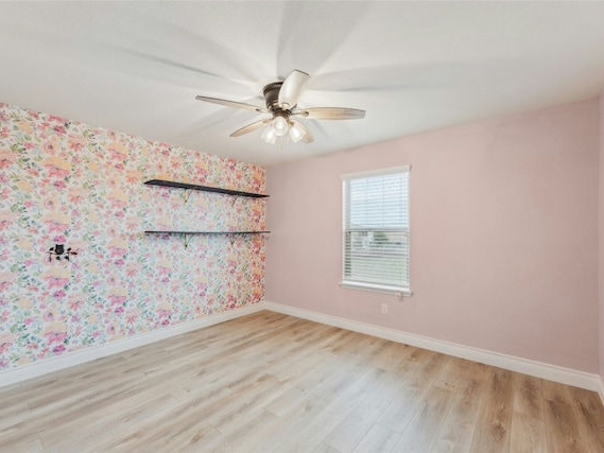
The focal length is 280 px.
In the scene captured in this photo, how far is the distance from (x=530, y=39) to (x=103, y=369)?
4243 mm

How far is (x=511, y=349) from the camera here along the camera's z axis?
2.79 metres

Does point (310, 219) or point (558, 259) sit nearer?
point (558, 259)

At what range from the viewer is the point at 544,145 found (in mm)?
2669

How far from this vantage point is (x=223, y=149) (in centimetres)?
383

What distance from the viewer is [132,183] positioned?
3.27 metres

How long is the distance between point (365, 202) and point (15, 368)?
4044 millimetres

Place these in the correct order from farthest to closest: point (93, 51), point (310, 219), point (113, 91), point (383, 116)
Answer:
point (310, 219)
point (383, 116)
point (113, 91)
point (93, 51)

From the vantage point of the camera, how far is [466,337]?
9.95ft

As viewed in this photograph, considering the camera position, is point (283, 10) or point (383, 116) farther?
point (383, 116)

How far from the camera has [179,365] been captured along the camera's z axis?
2.80 meters

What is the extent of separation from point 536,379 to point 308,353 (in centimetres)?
210

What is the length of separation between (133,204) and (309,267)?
2535 millimetres

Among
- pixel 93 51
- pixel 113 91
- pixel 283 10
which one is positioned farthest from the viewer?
pixel 113 91

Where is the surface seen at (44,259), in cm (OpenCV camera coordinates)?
(-248, 32, 262)

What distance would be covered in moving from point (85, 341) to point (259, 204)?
296 centimetres

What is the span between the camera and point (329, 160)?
4139 millimetres

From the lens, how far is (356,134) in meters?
3.33

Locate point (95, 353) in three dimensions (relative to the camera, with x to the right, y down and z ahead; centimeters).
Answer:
(-220, 135, 291)

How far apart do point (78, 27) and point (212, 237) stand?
289cm

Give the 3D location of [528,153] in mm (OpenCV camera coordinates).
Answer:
(2117, -688, 2734)

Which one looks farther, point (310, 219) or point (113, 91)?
point (310, 219)

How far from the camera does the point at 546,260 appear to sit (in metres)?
2.65
